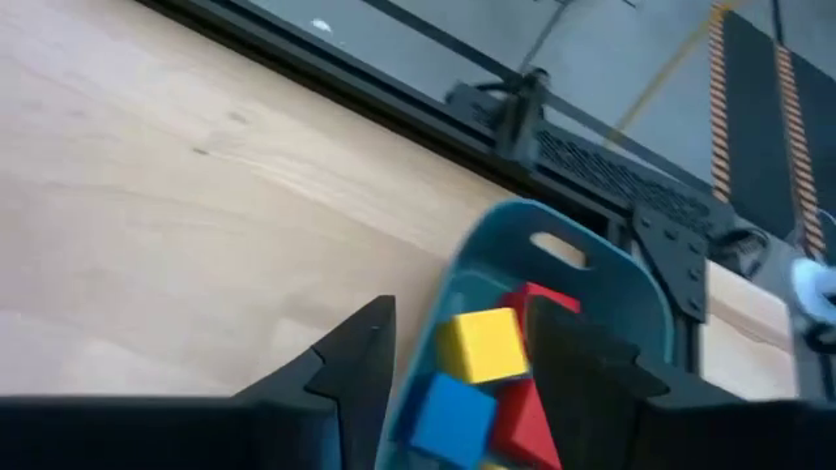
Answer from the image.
**Question:** Dragging the teal bin at pixel (614, 282) to the right in the image: away from the centre or toward the centre?
**Answer:** away from the centre

**Question:** Assuming x increases rightward, does the teal bin at pixel (614, 282) have a larger x-coordinate than the image's centre pixel?
**Answer:** yes

